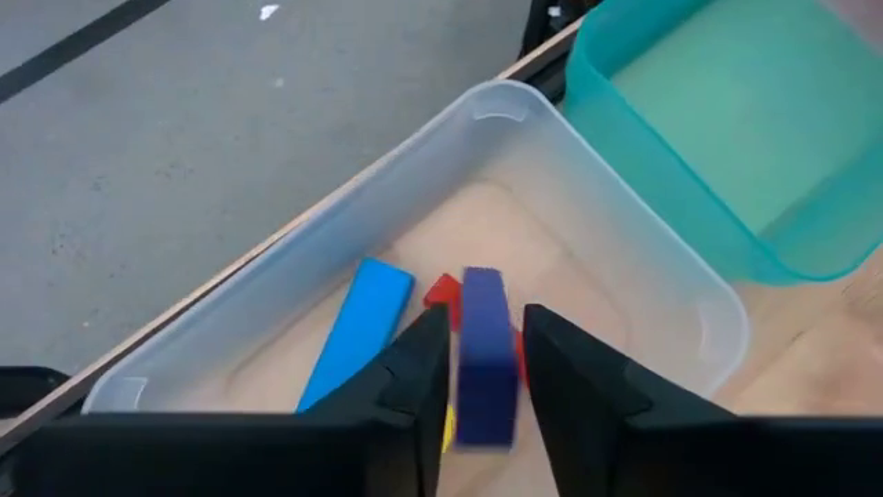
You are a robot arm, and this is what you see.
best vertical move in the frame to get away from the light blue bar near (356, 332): up
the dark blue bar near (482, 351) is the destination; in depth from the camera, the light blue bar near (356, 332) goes closer
